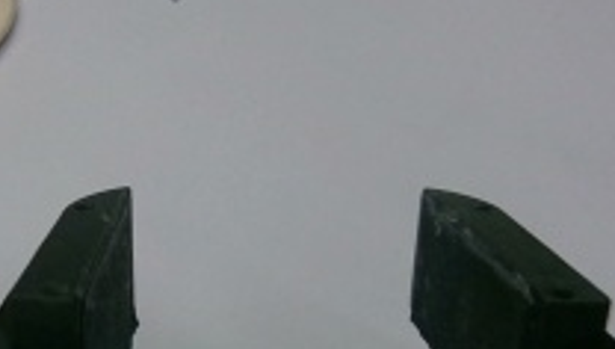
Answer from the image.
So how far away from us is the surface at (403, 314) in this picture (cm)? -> 18.4cm
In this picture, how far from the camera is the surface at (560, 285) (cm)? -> 7.7cm
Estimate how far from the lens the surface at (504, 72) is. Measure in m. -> 0.280m
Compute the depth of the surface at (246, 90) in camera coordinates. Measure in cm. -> 25.0cm
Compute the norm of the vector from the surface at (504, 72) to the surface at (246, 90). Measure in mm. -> 109mm
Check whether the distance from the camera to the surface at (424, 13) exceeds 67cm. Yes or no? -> No
